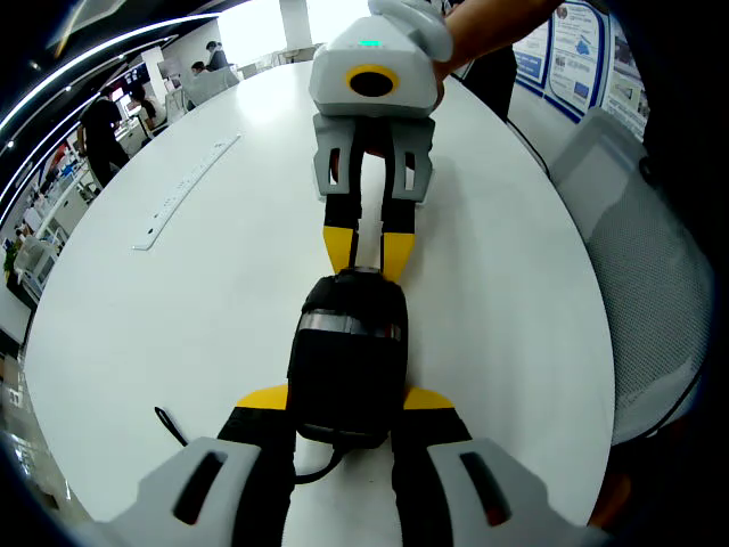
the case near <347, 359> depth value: 8.3 cm.
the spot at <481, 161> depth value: 29.1 cm.
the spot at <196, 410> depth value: 13.4 cm.
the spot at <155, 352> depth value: 15.8 cm.
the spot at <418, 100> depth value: 10.7 cm.
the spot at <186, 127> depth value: 53.8 cm.
